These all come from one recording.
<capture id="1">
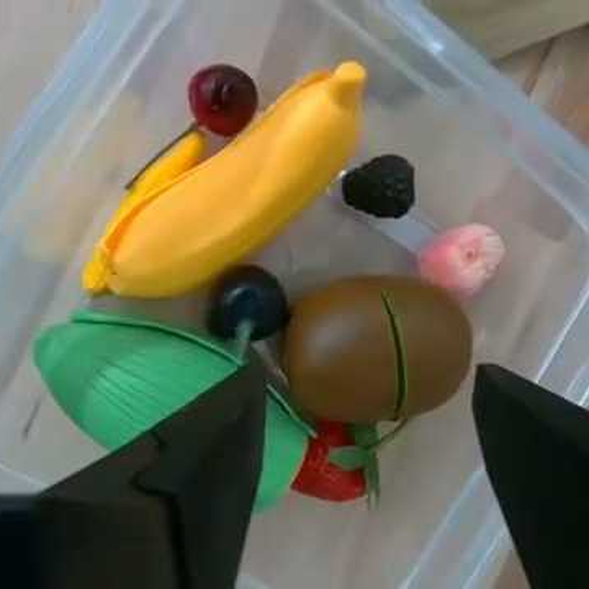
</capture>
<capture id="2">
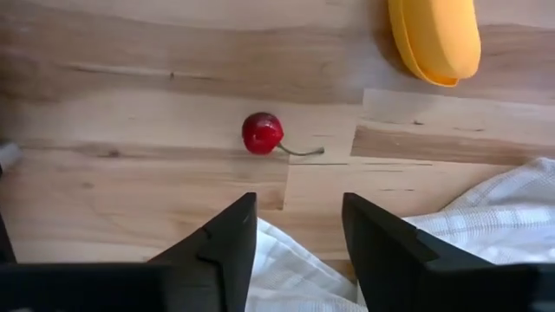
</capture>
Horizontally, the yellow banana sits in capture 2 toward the right.
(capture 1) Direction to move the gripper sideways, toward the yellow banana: left.
